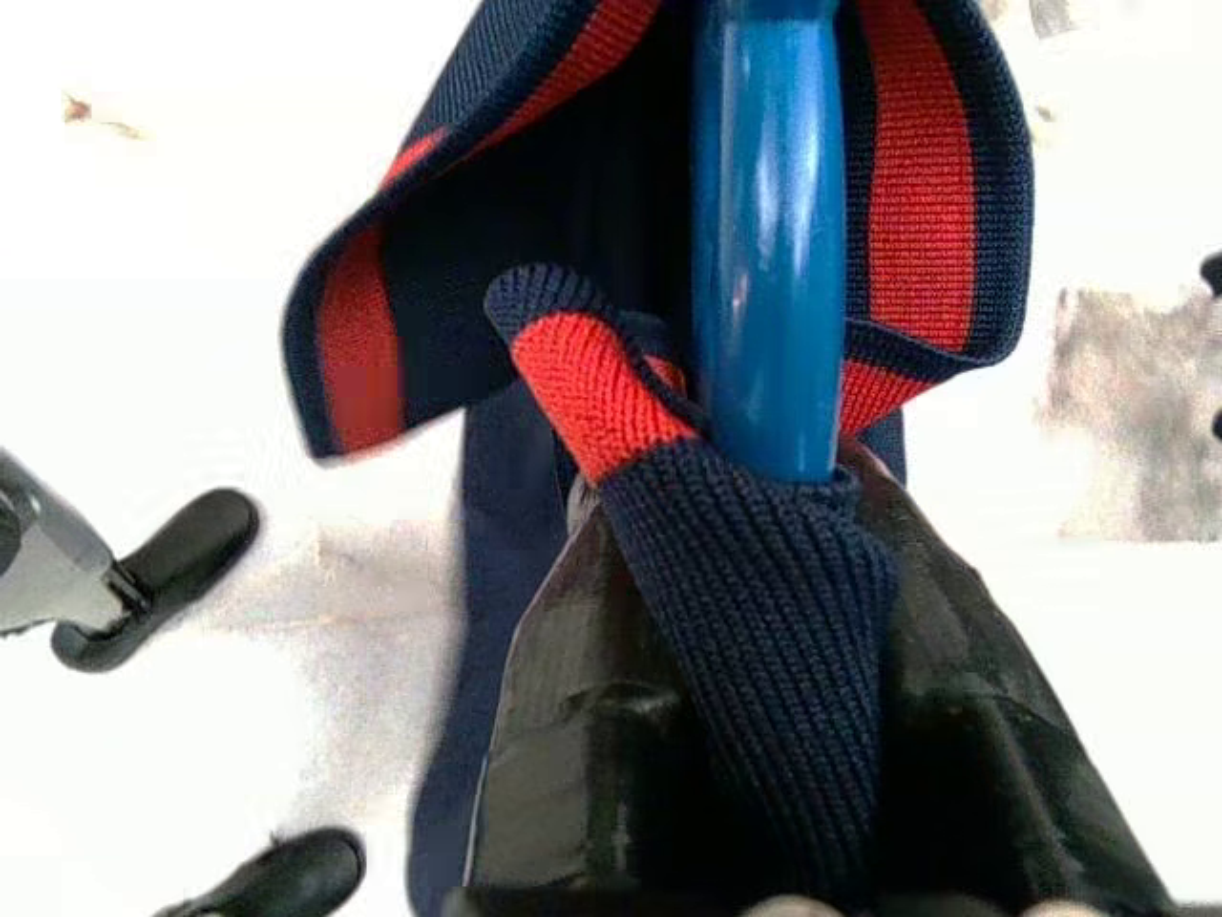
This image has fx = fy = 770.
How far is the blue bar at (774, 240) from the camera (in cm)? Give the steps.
True size ~ 1.2 cm
Endpoints: (694, 240), (844, 240)
Size in pixels = 844 - 694 = 150 px
Distance = focal length * true size / size in pixels = 770 * 1.2 / 150 = 6.2 cm
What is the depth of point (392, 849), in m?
0.62
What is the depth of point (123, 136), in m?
0.70
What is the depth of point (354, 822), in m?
0.62
